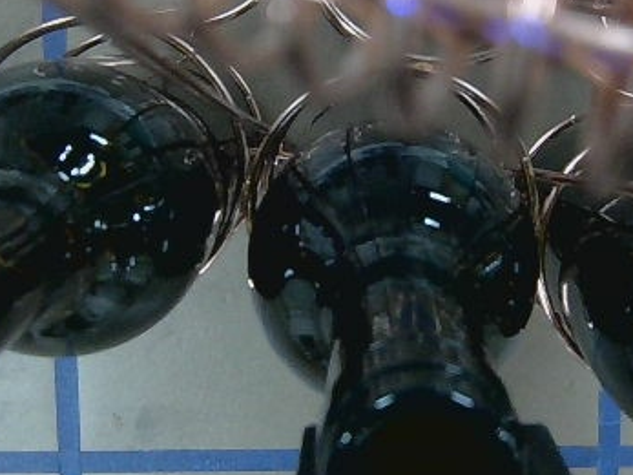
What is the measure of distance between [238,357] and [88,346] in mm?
172

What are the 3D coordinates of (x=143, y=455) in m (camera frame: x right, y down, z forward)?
(-0.075, 0.095, 0.385)

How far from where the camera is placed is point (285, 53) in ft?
1.155

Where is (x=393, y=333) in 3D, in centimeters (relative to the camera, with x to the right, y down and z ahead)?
(1.2, 1.5, 13.5)

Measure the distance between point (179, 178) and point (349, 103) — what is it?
0.573 ft

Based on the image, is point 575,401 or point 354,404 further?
point 575,401

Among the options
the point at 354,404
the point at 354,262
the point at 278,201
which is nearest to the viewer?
the point at 354,404

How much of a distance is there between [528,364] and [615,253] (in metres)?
0.163

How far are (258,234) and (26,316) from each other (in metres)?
0.077

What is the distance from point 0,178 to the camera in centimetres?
16.9

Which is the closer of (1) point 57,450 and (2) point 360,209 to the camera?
(2) point 360,209

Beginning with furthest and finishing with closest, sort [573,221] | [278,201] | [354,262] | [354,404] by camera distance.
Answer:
1. [573,221]
2. [278,201]
3. [354,262]
4. [354,404]

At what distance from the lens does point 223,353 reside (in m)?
0.375

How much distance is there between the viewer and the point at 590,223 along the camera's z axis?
0.231 metres

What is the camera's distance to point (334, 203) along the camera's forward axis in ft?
0.651

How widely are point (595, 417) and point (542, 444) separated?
244 millimetres

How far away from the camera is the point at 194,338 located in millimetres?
374

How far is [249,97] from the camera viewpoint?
1.155 feet

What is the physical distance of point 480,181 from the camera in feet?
0.654

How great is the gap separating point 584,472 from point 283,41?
9.08 inches

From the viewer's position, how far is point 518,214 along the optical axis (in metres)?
0.205

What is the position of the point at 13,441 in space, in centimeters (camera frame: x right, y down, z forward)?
(-13.1, 8.8, 38.6)
